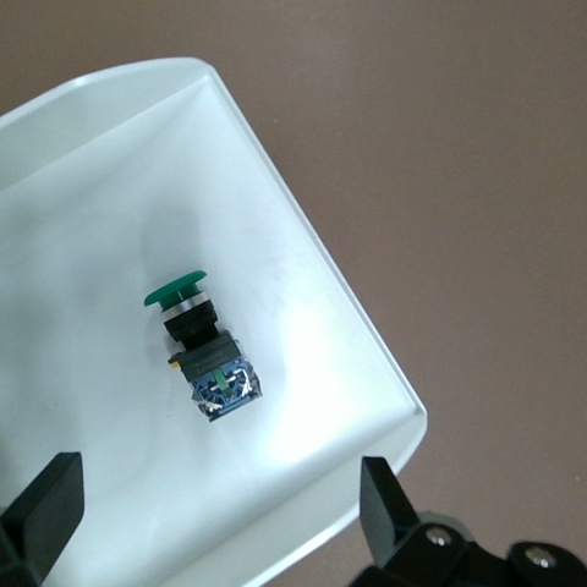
If this photo were flipped top-to-bottom, on which side would the button located at [201, 351] appear, right or left?
left
To push the button located at [201, 351] off the farther of the photo's left and right edges, which side of it do I poke, right or left?
left
